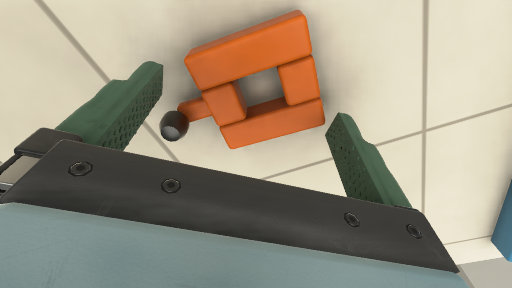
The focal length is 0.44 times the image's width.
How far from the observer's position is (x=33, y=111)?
0.177 meters

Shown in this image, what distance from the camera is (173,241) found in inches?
1.89

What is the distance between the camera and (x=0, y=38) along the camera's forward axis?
0.145m

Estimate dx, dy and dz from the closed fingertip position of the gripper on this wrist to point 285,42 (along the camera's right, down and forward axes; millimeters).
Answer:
(18, -29, -23)

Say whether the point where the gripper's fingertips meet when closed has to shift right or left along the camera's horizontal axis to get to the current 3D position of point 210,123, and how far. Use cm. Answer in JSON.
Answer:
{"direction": "left", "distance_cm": 3.3}

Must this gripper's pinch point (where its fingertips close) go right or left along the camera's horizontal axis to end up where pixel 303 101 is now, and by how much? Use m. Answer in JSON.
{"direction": "right", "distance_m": 0.033}

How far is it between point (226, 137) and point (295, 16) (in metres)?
0.087

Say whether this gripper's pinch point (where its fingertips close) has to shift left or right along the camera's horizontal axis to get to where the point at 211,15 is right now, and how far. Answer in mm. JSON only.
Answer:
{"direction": "left", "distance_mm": 24}

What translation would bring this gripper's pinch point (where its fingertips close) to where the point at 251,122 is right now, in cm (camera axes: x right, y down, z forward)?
(-0.1, 1.2, 0.9)

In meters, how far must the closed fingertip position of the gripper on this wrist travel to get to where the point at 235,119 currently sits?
0.017

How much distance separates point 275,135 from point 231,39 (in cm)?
6.9

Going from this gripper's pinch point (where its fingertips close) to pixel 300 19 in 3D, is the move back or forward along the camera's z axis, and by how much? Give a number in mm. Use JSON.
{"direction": "back", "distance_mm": 30}

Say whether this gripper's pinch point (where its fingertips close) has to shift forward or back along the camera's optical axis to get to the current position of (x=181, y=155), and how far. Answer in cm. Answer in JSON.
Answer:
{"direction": "forward", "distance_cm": 5.3}

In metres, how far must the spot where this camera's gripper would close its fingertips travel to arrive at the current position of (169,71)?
0.060

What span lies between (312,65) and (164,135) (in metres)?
0.099

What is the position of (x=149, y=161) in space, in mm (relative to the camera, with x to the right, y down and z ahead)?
(-28, 5, 63)

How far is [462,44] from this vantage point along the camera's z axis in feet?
0.484

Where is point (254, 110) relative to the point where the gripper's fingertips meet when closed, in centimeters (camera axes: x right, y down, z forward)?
(0.1, 0.3, 1.4)

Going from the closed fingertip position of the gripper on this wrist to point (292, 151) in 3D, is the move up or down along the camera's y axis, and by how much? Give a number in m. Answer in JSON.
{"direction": "down", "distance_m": 0.033}

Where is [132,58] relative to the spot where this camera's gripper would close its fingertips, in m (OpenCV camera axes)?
(-0.078, -0.029, 0.002)
